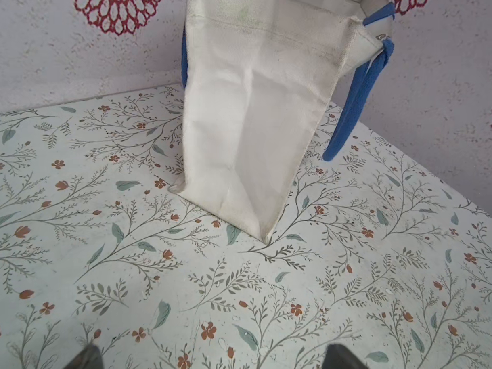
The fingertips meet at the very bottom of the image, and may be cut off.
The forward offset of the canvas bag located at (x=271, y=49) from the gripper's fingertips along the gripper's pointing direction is 7.8 inches.
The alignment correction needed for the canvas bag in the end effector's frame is 1.6 inches to the right and 3.7 inches up.
